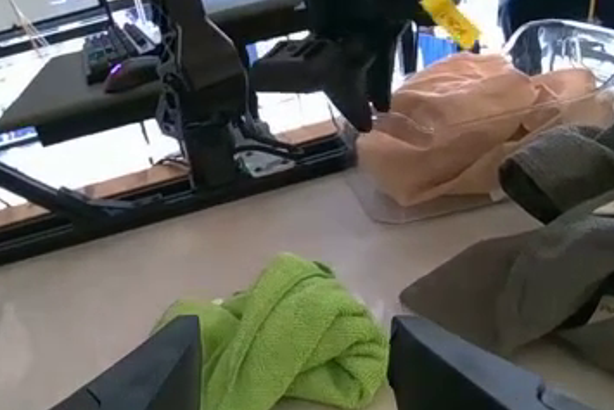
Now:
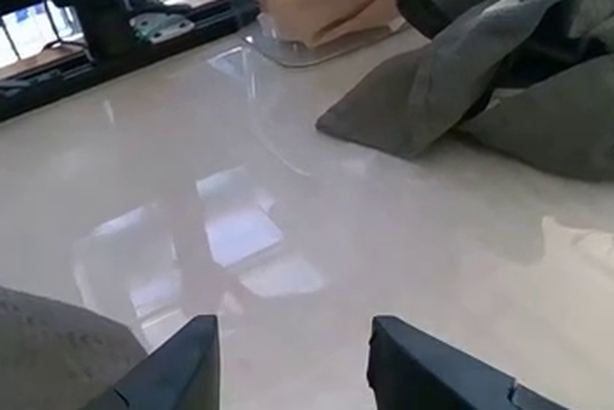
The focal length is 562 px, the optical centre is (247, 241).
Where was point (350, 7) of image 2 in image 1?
[453, 169]
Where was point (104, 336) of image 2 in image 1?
out of view
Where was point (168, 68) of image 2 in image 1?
[265, 202]
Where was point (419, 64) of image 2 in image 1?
[516, 256]
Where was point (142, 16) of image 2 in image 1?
[246, 151]
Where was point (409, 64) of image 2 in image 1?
[505, 251]
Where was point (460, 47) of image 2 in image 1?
[563, 253]
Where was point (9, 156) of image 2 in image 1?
[100, 276]
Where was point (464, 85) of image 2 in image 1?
[565, 293]
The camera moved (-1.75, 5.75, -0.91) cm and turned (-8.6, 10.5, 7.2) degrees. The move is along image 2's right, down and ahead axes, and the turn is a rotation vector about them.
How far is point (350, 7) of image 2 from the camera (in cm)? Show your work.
Same point in image 1: (453, 169)
Lens distortion: small
Corrected for the turn = (453, 169) rotated by (8.6, -10.5, -7.2) degrees = (332, 68)
Parallax in y = 68 − 7 = 61 px
Pixels from centre = 68 − 241 = -173 px
Depth = (focal length × move down − pixels from centre × move ahead) / parallax = (562 × 5.75 − (-173) × (-0.91)) / 61 = (3231.5 − 157.43) / 61 = 3074.07 / 61 = 50.4 cm
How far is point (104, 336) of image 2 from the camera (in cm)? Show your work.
Same point in image 1: out of view, so can't triangulate
Depth ≈ 27.1 cm
